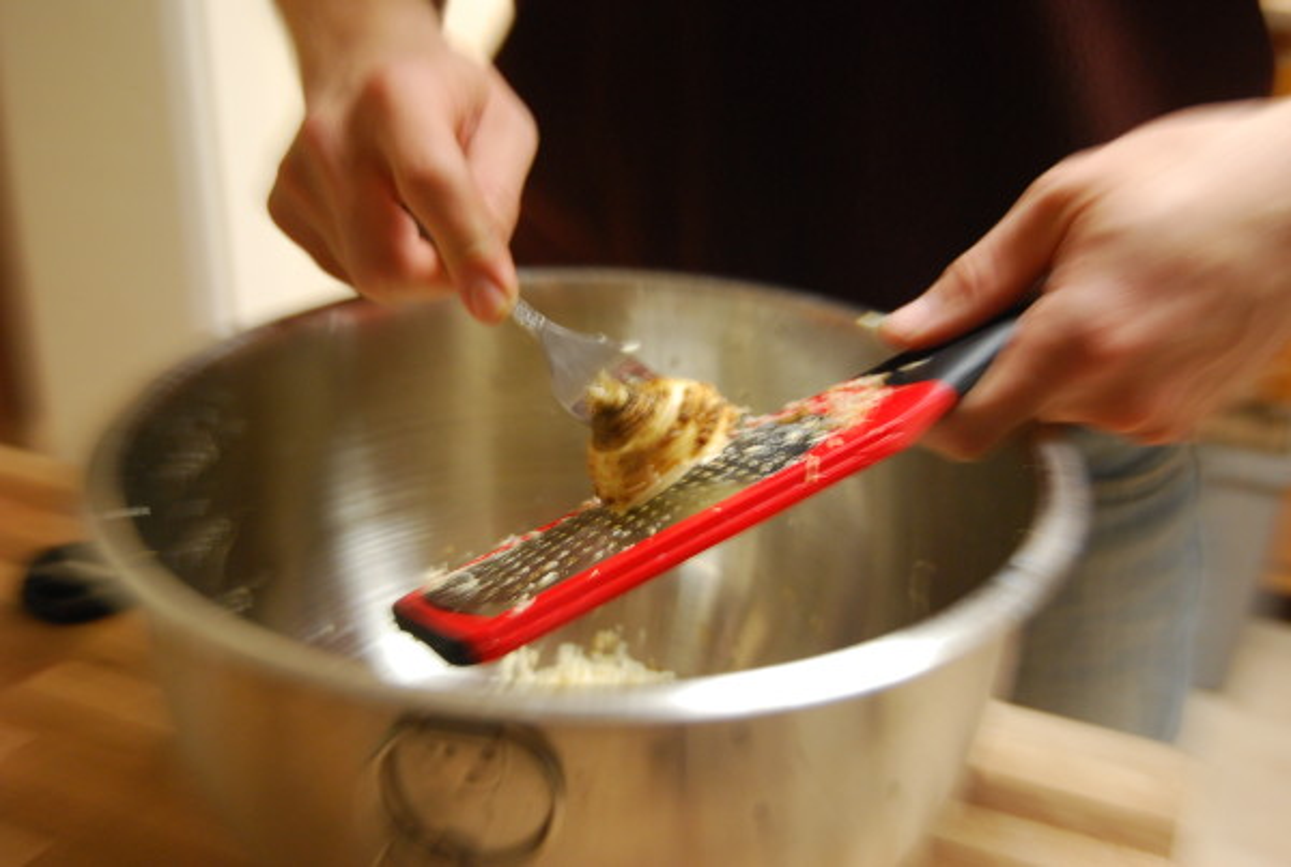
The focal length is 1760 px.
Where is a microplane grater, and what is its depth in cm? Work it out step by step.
Location: (691, 506)
Edges: (424, 640), (1014, 321)
Size in the image = √((1014 - 424)² + (640 - 321)²) = 671 px
Real size ≈ 21.0 cm
Depth = focal length × real size / size in the image = 1760 × 21.0 / 671 = 55.1 cm
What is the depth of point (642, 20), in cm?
75.3
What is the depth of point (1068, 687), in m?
0.775
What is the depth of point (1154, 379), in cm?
56.9
